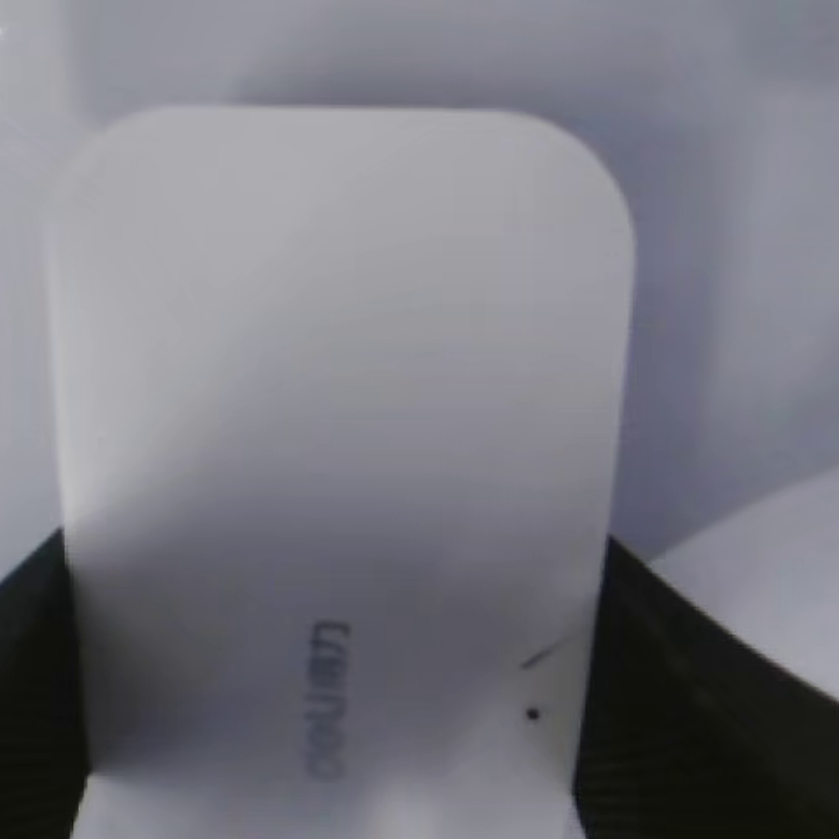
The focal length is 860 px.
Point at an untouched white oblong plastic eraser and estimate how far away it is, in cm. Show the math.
Position in the image: (339, 327)
Opposite edges: (62, 473), (612, 473)
Size in pixels = 612 - 62 = 550 px
Physical size ~ 6.0 cm
Distance = focal length * physical size / size in pixels = 860 * 6.0 / 550 = 9.4 cm
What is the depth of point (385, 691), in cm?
10.3
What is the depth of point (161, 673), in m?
0.10
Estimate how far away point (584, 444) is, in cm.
8.9
